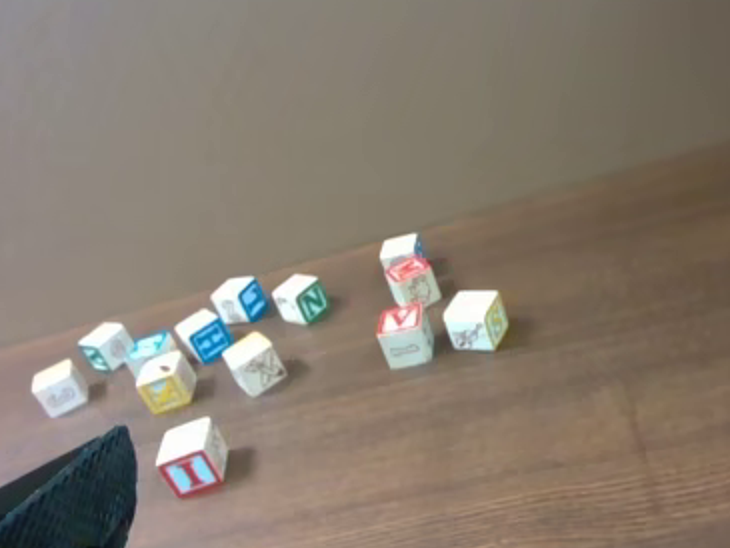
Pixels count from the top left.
the yellow-faced cube located at x=167, y=377 approach depth from the fingertips (cm)	31.5
left or right from the fingertips to the yellow-faced cube located at x=167, y=377	left
